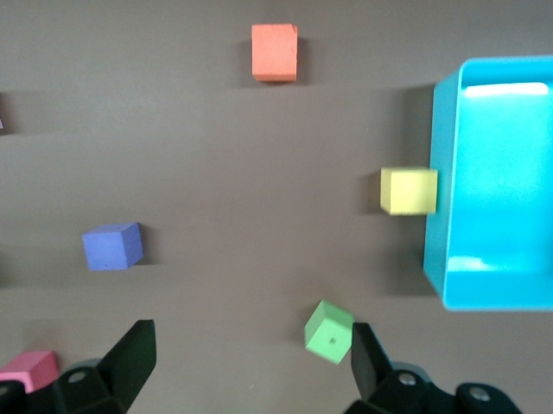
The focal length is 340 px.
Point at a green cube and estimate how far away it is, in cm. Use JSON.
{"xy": [329, 327], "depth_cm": 51.1}
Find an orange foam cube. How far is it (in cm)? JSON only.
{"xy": [273, 40], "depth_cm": 43.2}
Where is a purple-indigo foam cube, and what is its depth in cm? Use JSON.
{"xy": [112, 245], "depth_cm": 50.0}
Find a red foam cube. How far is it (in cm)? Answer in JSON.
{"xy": [31, 368], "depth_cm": 56.2}
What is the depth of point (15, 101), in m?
0.53
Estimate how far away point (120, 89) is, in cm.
51.3
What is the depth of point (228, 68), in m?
0.50
